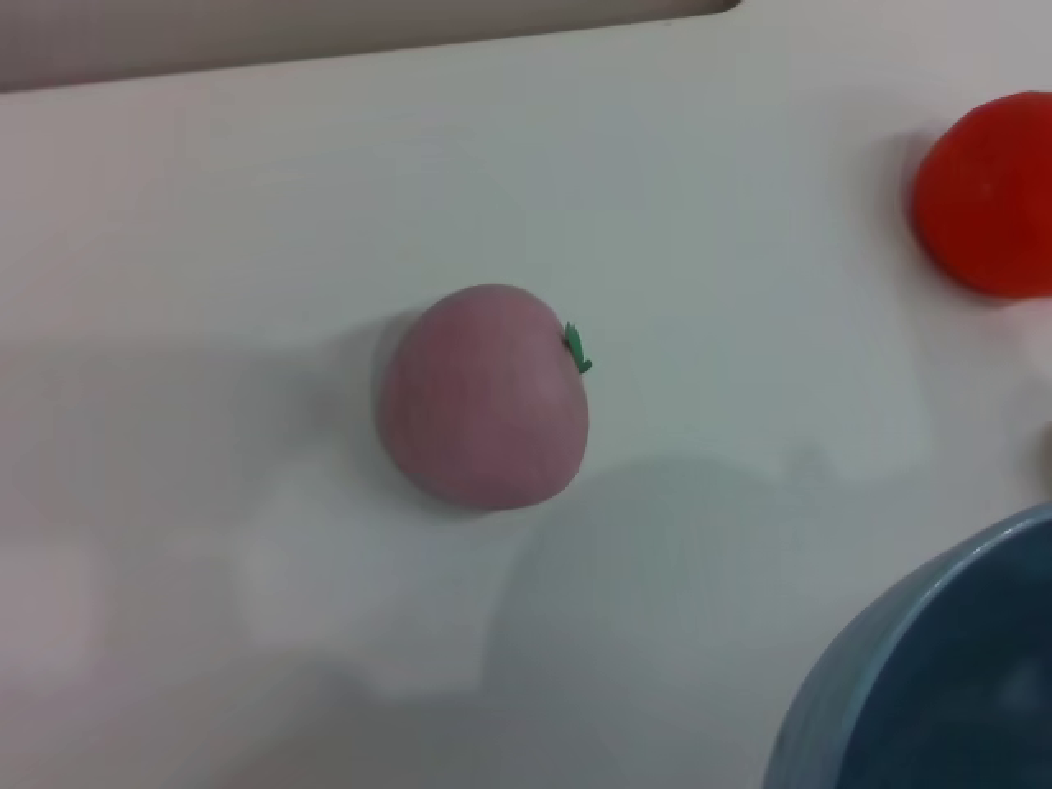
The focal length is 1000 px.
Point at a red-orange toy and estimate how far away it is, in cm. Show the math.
Pixel: (990, 194)
Opposite edges: (980, 106), (980, 295)
Size in pixels = 295 - 106 = 189 px
Actual size ≈ 7.3 cm
Depth = focal length · actual size / size in pixels = 1000 · 7.3 / 189 = 38.6 cm
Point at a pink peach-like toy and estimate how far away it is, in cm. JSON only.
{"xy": [484, 395], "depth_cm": 25.5}
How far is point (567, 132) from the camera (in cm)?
36.7
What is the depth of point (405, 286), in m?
0.316
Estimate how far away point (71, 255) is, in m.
0.283
